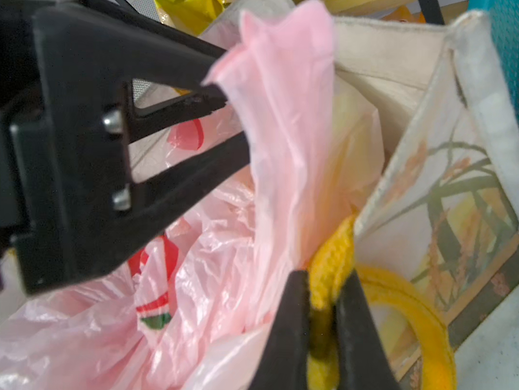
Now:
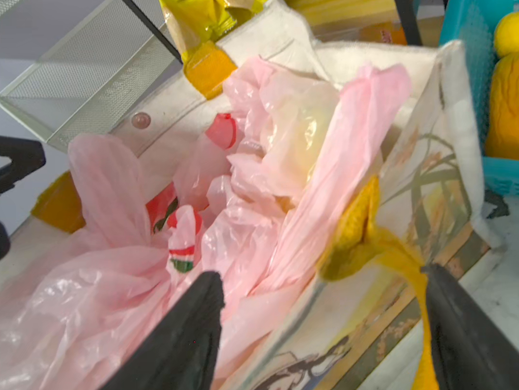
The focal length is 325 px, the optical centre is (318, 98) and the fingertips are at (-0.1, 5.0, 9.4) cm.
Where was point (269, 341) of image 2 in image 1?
out of view
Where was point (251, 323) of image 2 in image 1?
[217, 379]
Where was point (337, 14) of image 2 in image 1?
[346, 1]
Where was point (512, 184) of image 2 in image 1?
out of view
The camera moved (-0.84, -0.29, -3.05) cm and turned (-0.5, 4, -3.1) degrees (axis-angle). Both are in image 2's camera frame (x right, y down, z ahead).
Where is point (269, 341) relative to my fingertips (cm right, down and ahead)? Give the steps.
In image 1: out of view, so can't triangulate
Estimated depth: about 12.8 cm
Right of the camera: about -1.9 cm
Down from the camera: about 8.9 cm
From the fingertips = (right, down, depth) - fingertips = (-1.9, 8.9, 12.8) - (-0.1, 5.0, 9.4) = (-1.8, 3.9, 3.4) cm
Between the fingers? no
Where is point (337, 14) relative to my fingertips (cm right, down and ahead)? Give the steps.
In image 1: (346, 1)
Lens distortion: small, but non-square pixels can throw off triangulation
Estimated depth: about 29.2 cm
Right of the camera: about 1.7 cm
Down from the camera: about -7.1 cm
From the fingertips = (right, down, depth) - fingertips = (1.7, -7.1, 29.2) - (-0.1, 5.0, 9.4) = (1.8, -12.1, 19.8) cm
Between the fingers? no
